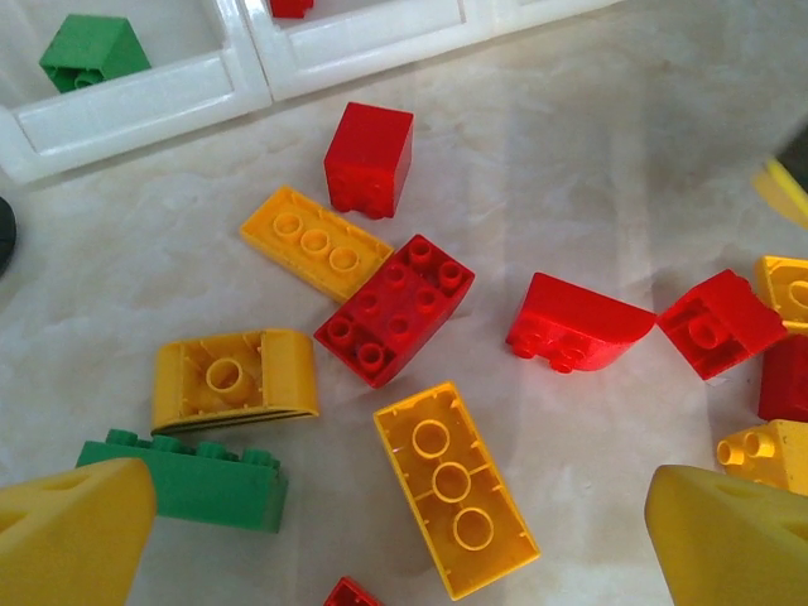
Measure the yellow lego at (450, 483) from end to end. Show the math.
Actual span ≈ 6.3 cm
Edge pixels: (408, 399), (497, 577)
Apparent span = √((497 - 408)² + (577 - 399)²) = 199 px
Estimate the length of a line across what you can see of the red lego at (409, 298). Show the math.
Actual span ≈ 6.2 cm
Edge pixels: (346, 363), (449, 258)
Apparent span = √((449 - 346)² + (363 - 258)²) = 147 px
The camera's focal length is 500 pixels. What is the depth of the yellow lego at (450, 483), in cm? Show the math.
Depth = focal length × actual span / apparent span = 500 × 6.3 / 199 = 15.8 cm
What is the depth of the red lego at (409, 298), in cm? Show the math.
Depth = focal length × actual span / apparent span = 500 × 6.2 / 147 = 21.1 cm
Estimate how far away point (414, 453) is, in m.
0.174
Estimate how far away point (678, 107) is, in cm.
27.5
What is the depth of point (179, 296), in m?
0.221
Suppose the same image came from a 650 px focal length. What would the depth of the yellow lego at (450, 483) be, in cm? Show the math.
Depth = focal length × actual span / apparent span = 650 × 6.3 / 199 = 20.6 cm
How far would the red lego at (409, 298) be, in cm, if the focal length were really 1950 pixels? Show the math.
Depth = focal length × actual span / apparent span = 1950 × 6.2 / 147 = 82.2 cm
